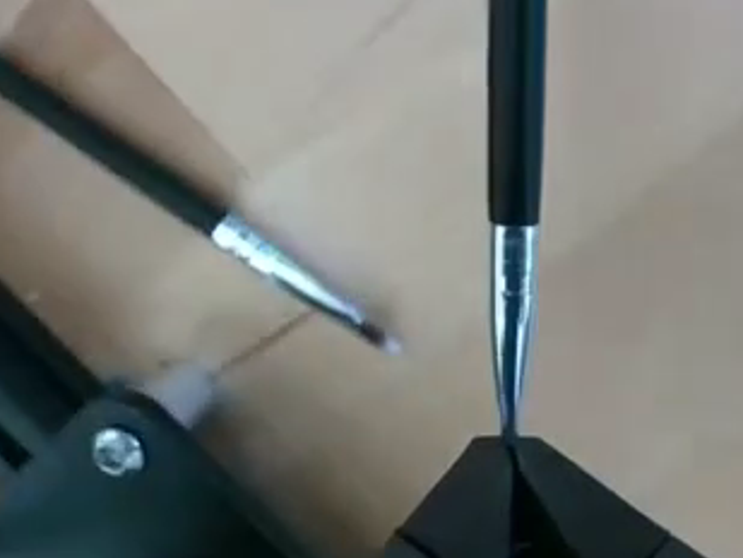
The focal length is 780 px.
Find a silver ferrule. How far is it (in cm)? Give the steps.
Location: (234, 234)
Edges: (217, 224), (363, 322)
Size in the image = sqrt((363 - 217)**2 + (322 - 224)**2) = 176 px
True size ~ 3.2 cm
Distance from the camera = focal length * true size / size in the image = 780 * 3.2 / 176 = 14.2 cm
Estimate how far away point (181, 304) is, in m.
0.154
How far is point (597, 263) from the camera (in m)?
0.133
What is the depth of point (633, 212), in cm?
12.9
